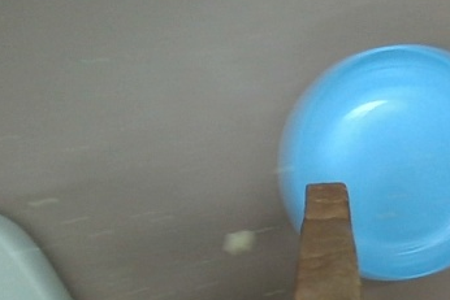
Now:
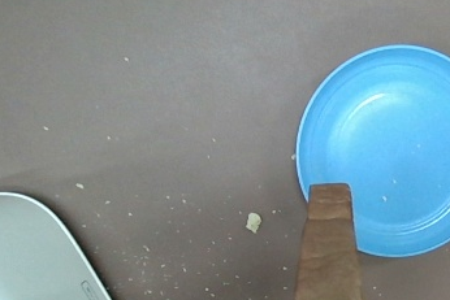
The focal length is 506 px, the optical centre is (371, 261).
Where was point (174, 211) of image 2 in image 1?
[153, 228]
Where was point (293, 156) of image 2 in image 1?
[282, 168]
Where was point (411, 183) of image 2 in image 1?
[414, 197]
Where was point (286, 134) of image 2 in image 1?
[276, 144]
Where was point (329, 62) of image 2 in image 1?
[323, 66]
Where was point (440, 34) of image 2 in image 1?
[444, 35]
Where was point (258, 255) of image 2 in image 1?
[245, 276]
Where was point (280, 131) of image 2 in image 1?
[269, 141]
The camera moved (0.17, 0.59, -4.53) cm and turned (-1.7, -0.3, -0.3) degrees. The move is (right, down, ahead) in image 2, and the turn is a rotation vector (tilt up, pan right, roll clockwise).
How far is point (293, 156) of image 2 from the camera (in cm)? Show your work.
Same point in image 1: (282, 168)
Lens distortion: small
With the camera's turn undone = (282, 168) rotated by (1.7, 0.3, 0.3) degrees = (285, 152)
Shift in x = 285 - 293 = -8 px, too small to triangulate
Depth ~ 48.3 cm
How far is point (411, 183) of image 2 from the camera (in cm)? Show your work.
Same point in image 1: (414, 197)
Lens distortion: small
With the camera's turn undone = (414, 197) rotated by (1.7, 0.3, 0.3) degrees = (417, 182)
Shift in x = 417 - 411 = 6 px, too small to triangulate
Depth ~ 50.5 cm
